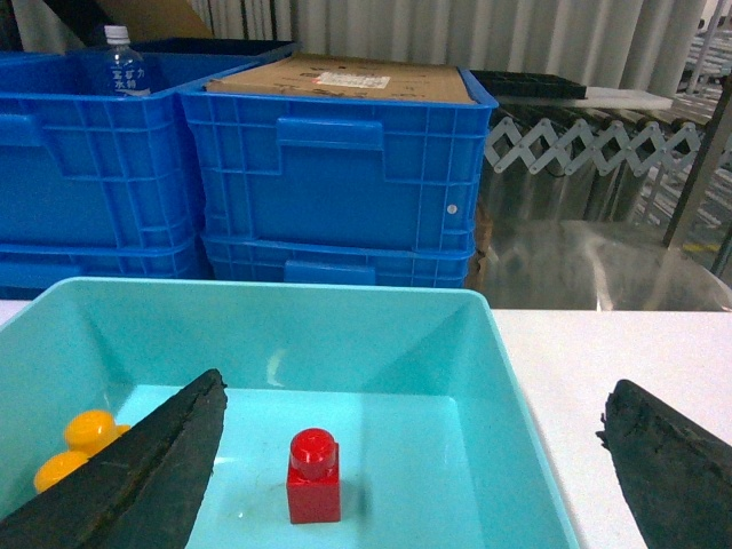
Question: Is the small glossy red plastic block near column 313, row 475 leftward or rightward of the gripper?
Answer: Left.

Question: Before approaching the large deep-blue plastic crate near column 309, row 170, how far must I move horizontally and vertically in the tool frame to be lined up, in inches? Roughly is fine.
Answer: Left by 3 inches; down by 3 inches.

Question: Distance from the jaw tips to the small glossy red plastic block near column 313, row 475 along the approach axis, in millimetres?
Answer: Approximately 100 millimetres.

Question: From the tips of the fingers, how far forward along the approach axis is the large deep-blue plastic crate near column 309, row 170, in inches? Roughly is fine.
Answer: Approximately 16 inches.

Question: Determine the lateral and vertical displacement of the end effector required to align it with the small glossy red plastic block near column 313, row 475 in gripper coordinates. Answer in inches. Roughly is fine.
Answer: Left by 2 inches; down by 6 inches.

